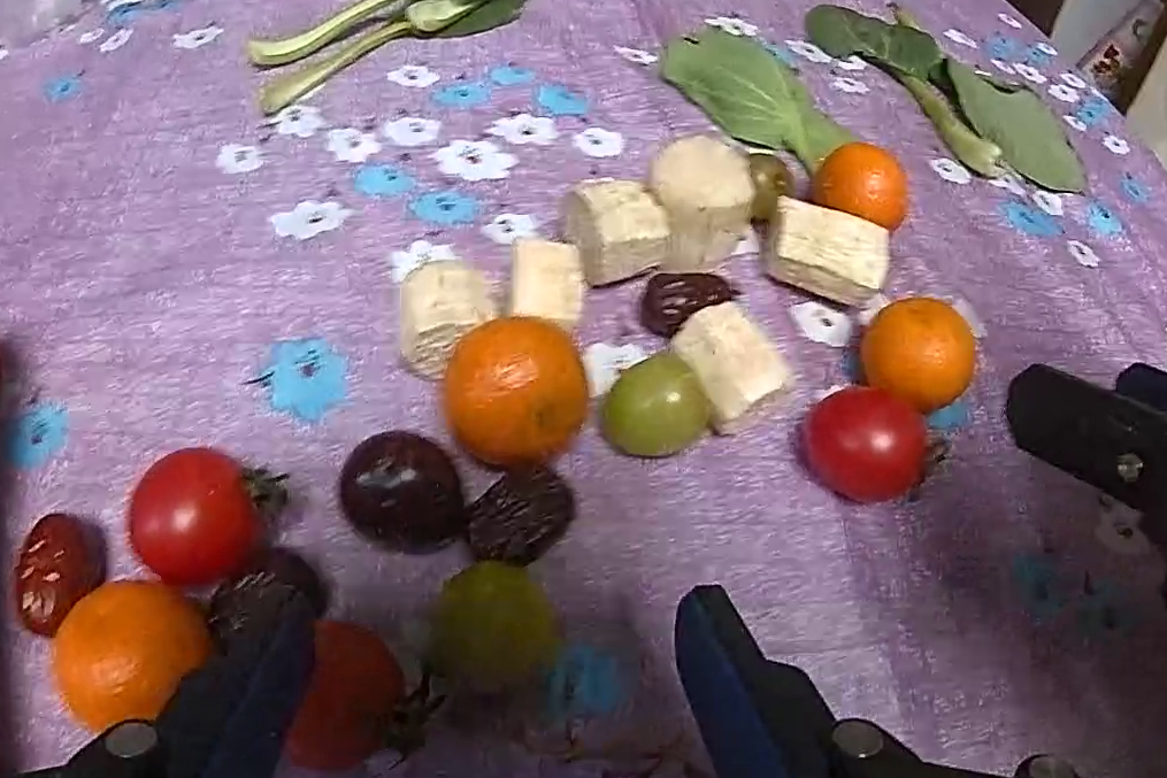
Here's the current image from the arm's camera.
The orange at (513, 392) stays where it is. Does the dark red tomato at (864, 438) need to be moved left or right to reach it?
Left.

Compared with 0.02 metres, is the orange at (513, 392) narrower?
No.

